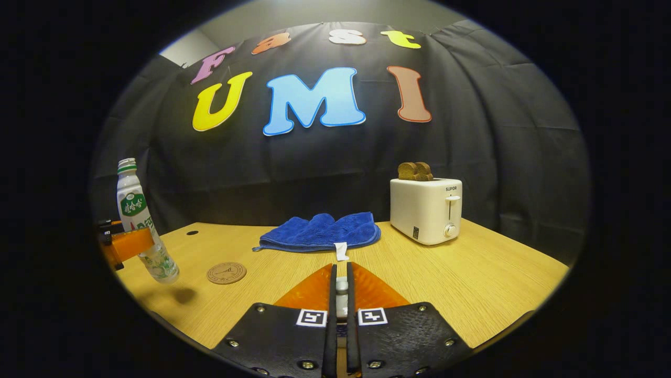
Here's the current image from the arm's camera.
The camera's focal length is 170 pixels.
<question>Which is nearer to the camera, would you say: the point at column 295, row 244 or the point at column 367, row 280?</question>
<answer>The point at column 367, row 280</answer>
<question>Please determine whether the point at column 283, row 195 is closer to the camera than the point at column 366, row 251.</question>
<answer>No</answer>
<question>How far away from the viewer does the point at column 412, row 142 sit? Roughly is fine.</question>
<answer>~584 millimeters</answer>
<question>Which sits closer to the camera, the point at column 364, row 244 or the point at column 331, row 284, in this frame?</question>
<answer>The point at column 331, row 284</answer>
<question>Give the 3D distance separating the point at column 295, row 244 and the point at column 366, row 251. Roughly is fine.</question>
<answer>~164 millimeters</answer>
